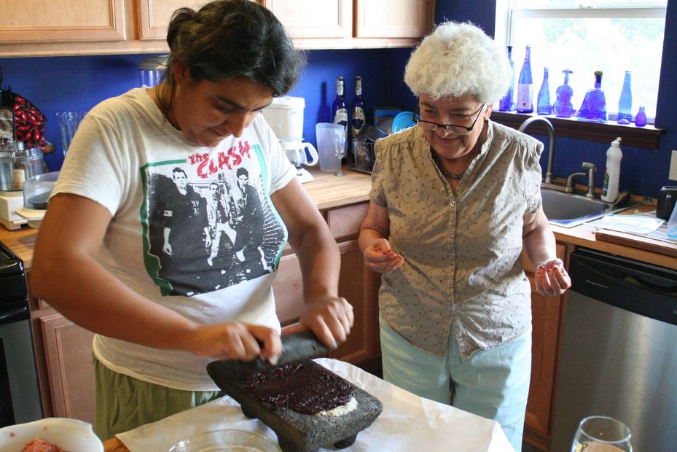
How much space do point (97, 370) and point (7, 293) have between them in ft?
2.26

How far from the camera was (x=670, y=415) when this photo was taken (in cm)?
208

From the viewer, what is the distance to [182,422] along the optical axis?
1155mm

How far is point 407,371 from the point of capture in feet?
5.57

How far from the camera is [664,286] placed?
2.00m

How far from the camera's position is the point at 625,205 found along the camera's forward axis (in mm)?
2561

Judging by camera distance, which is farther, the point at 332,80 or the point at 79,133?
the point at 332,80

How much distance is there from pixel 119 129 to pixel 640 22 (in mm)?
2233

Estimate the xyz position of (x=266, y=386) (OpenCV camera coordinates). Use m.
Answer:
(-0.12, 0.27, 1.14)

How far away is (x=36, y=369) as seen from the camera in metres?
1.97

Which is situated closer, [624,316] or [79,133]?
[79,133]

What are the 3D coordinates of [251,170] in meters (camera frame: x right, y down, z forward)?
(-0.17, -0.10, 1.28)

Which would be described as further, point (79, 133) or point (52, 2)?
point (52, 2)

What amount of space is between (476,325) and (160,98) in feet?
2.93

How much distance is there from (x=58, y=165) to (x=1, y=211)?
17.2 inches

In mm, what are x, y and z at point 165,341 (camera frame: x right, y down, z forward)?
(-256, 171, 1007)

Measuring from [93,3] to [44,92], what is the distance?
0.47 meters

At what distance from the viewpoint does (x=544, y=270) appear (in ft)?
5.17

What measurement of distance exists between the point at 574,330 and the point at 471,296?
790mm

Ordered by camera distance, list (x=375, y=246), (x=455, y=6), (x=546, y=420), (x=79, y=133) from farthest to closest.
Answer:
(x=455, y=6) > (x=546, y=420) > (x=375, y=246) > (x=79, y=133)

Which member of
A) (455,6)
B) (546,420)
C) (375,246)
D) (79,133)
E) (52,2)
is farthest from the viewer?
(455,6)

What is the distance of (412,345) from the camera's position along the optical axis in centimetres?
168

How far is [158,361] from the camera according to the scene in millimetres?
1225
